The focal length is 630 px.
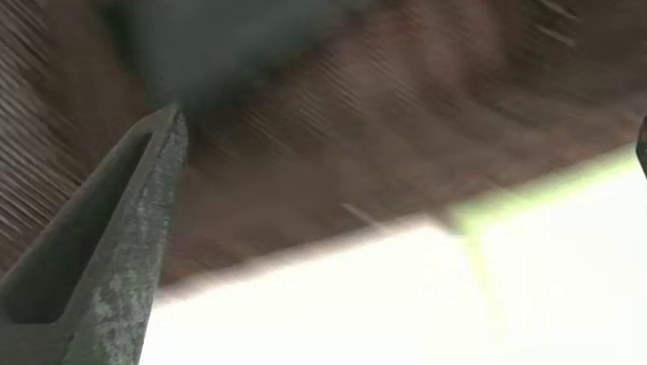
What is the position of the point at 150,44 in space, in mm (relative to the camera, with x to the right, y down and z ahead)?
(-79, -63, 290)

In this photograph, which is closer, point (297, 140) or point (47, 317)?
point (47, 317)

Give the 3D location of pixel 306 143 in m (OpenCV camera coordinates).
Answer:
(-0.008, -0.019, 0.297)

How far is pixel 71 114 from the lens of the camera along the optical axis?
0.30m

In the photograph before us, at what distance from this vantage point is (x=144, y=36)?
0.29 meters

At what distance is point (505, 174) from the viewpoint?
19.9cm

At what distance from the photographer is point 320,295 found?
0.30 meters

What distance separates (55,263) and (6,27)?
24.0 cm

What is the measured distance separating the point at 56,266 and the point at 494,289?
240 millimetres

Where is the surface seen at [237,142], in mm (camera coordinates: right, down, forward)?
(-40, -19, 302)

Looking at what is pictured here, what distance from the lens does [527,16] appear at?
28.5 centimetres

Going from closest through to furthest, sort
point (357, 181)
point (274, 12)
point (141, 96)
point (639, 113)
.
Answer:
point (639, 113) → point (357, 181) → point (274, 12) → point (141, 96)

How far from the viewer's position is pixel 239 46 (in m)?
0.28

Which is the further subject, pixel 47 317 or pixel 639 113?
pixel 639 113

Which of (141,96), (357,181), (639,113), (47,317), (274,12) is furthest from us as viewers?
(141,96)

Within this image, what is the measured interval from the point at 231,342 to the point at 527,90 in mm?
180

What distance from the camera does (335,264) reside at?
30.3cm

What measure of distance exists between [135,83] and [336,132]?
0.10 metres

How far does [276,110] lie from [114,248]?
0.22 m

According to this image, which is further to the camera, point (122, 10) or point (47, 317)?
point (122, 10)

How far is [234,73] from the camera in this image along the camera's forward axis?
0.28 metres

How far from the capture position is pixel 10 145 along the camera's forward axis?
277 millimetres

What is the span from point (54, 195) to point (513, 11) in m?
0.23
